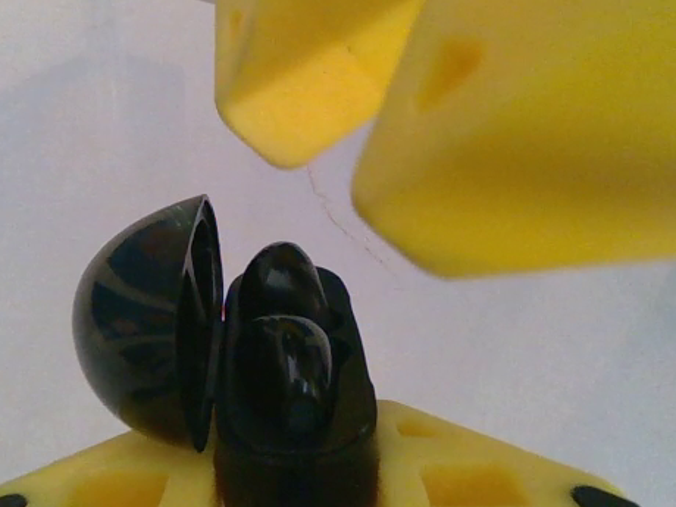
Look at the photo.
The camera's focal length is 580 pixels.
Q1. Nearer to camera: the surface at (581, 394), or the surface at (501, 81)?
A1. surface at (501, 81)

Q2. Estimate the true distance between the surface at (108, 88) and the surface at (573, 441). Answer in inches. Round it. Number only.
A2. 16

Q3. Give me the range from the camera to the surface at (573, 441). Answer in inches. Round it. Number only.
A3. 11

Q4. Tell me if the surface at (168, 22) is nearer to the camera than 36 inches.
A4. Yep

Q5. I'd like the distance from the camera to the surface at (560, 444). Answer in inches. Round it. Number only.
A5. 11

